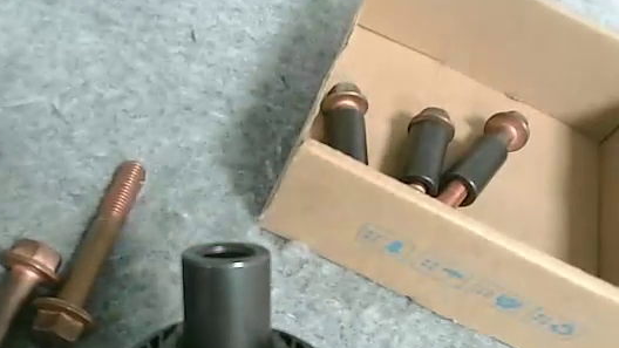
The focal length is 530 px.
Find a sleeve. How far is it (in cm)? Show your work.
Location: (226, 312)
Edges: (181, 335), (270, 330)
Span in pixels = √((270 - 181)² + (335 - 330)²) = 89 px
Actual span ≈ 2.0 cm
Depth = focal length · actual span / span in pixels = 530 · 2.0 / 89 = 11.9 cm
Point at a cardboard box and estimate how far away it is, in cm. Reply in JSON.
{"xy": [455, 273], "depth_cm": 18.1}
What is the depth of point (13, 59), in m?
0.211
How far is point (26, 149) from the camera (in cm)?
19.2
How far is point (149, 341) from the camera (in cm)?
11.7
